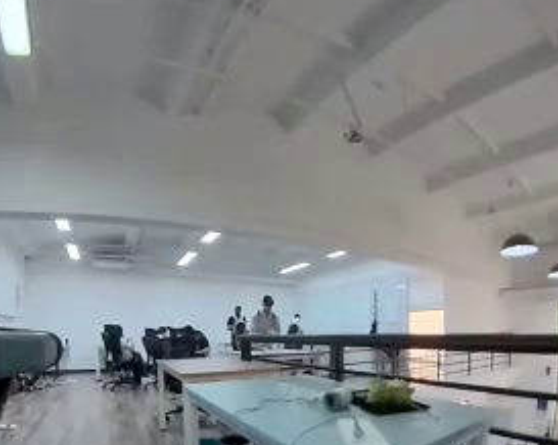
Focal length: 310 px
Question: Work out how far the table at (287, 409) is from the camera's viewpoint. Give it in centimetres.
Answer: Approximately 94.1 cm

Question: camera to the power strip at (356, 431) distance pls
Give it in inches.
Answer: Approximately 22.9 in

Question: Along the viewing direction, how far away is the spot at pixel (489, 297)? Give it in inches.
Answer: Approximately 224.0 in

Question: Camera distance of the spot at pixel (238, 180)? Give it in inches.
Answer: Approximately 137.7 in

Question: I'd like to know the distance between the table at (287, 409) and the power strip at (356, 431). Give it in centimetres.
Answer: Approximately 43.1 cm

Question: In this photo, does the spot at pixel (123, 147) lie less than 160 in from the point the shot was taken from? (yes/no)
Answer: Yes

